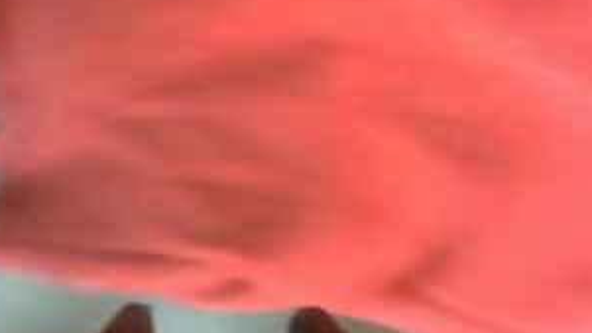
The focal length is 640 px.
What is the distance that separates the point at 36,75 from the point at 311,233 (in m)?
0.153

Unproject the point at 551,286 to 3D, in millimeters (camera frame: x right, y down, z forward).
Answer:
(82, 38, 222)

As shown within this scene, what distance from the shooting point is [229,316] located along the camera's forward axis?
309mm

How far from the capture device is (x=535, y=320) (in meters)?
0.228

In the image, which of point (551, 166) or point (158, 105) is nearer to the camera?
point (551, 166)

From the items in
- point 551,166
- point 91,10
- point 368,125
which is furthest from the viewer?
point 91,10

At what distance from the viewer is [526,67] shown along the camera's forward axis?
0.201 m

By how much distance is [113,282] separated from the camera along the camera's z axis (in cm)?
32.3

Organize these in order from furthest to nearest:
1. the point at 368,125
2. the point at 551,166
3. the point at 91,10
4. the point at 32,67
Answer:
the point at 32,67 → the point at 91,10 → the point at 368,125 → the point at 551,166

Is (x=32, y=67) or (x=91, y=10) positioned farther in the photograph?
(x=32, y=67)

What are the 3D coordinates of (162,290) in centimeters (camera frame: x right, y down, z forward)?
(-6.4, 5.9, 30.8)

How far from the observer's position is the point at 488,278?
22.9cm

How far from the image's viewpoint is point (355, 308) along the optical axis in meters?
0.257

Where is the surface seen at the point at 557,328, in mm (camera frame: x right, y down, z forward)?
(85, 52, 227)

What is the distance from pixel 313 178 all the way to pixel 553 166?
0.082m

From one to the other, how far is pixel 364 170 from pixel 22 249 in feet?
0.725

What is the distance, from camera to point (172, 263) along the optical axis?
0.296m

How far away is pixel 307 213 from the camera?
0.252 meters

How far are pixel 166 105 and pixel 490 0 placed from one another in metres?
0.134

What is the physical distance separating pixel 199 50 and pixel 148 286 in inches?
4.99

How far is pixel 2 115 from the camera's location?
0.322 metres

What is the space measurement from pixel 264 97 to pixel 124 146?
80 mm
